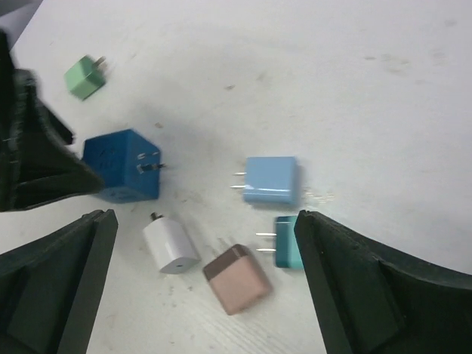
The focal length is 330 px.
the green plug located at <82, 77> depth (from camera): 16 inches.
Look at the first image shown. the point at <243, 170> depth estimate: 13 inches.
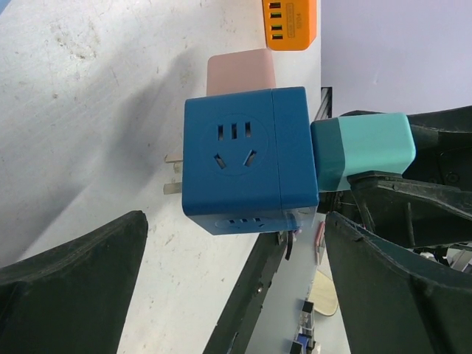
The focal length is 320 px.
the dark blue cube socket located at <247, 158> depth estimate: 5 inches.
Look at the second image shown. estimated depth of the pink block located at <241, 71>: 7 inches.
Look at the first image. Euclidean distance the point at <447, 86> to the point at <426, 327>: 11 inches.
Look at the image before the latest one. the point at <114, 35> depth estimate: 18 inches.
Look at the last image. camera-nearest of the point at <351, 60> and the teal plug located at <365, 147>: The teal plug located at <365, 147>.
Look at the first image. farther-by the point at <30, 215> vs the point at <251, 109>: 3 inches.
